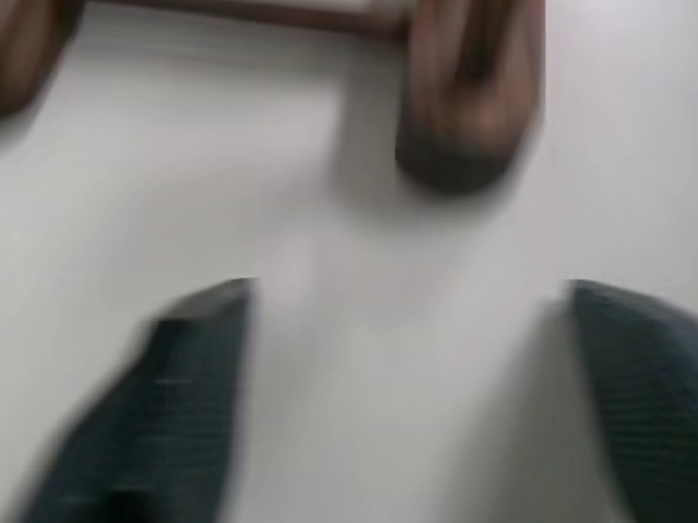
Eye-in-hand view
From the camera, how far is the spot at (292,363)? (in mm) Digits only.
100

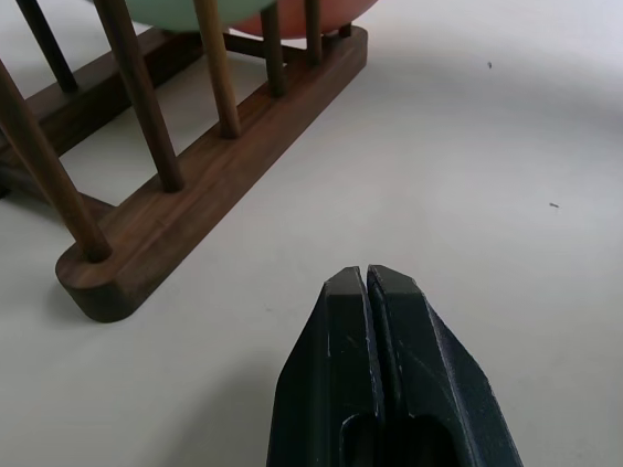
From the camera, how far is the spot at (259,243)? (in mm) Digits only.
170

